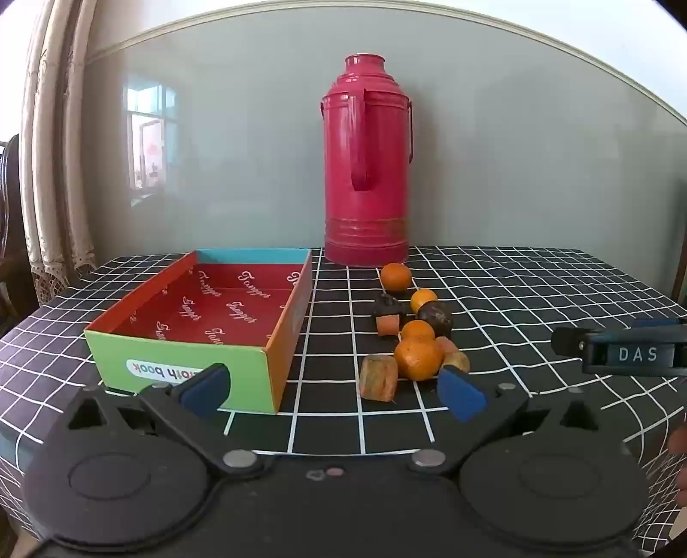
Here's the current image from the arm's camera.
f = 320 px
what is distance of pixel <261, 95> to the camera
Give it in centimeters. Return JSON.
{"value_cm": 54.7}
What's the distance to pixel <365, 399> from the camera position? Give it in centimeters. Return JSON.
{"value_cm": 23.3}
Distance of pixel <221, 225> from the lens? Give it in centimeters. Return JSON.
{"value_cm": 63.9}
